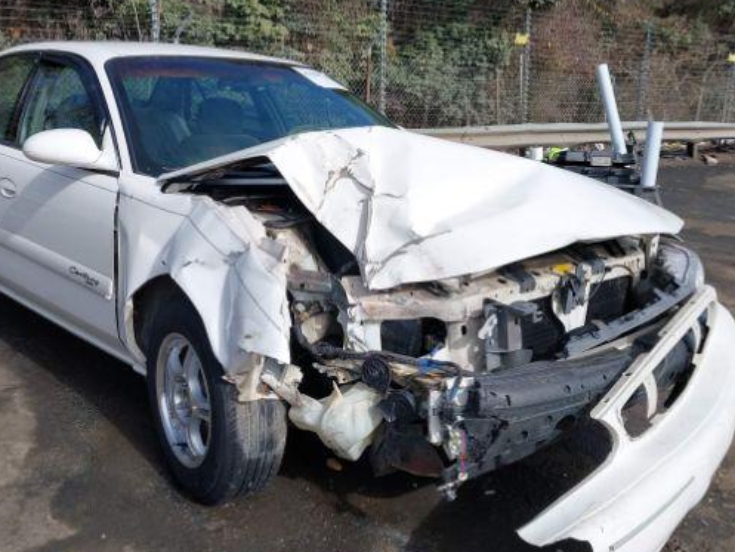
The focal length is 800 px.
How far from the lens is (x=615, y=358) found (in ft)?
8.71

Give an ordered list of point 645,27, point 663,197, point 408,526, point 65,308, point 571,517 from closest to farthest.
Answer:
point 571,517 < point 408,526 < point 65,308 < point 663,197 < point 645,27

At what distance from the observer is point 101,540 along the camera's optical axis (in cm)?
274

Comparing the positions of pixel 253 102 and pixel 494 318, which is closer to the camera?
pixel 494 318

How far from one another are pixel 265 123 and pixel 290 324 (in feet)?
5.01

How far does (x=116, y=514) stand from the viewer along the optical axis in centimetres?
289

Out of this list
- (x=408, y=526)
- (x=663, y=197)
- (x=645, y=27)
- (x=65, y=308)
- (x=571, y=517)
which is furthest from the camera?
(x=645, y=27)

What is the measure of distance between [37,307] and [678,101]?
14874mm

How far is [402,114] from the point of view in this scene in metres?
11.3

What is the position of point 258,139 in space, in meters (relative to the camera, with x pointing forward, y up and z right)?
(3.62, 0.62, -0.50)

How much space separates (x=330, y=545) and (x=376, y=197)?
1.22 m

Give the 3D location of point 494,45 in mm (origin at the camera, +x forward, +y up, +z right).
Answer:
(12647, 3655, 2010)

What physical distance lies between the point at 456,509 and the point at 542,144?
29.4ft

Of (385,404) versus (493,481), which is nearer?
(385,404)

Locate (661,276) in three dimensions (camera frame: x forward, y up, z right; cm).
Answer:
(319, 0, 116)

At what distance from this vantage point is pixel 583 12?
15.7m

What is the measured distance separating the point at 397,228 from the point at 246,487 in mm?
1053

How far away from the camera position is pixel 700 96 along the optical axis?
16.5m

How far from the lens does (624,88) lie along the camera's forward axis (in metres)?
15.0

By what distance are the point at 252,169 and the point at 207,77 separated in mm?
872

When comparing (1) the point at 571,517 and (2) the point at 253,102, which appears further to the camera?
(2) the point at 253,102

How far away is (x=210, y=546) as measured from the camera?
107 inches

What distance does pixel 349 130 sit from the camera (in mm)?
2953
